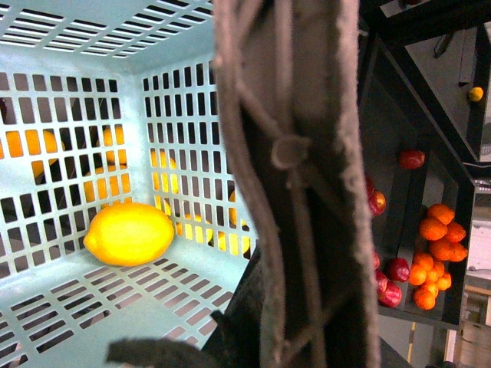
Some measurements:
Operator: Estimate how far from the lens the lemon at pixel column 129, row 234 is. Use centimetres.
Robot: 29.0 centimetres
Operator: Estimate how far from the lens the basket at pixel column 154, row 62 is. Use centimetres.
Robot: 29.2 centimetres
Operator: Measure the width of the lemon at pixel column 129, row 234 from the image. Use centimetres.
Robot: 8.0 centimetres
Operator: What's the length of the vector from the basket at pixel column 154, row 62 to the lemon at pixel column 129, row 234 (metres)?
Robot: 0.166 metres
